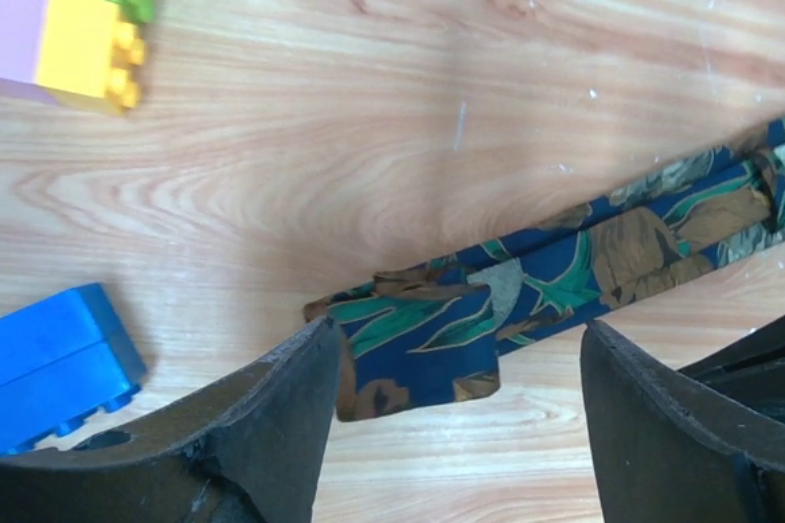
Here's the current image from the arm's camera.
1. Which way is the blue block at (7, 367) from the gripper, left or right?
left
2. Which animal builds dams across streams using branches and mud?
The beaver builds dams with branches and mud.
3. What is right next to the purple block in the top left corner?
A yellow block
4. Compute the depth of the blue block at (7, 367) in camera coordinates. (in inches) Round it.
roughly 7 inches
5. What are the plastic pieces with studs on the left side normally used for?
They are toy bricks that snap together for building things.
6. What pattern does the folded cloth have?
It has green and brown leafy shapes on a dark blue background.
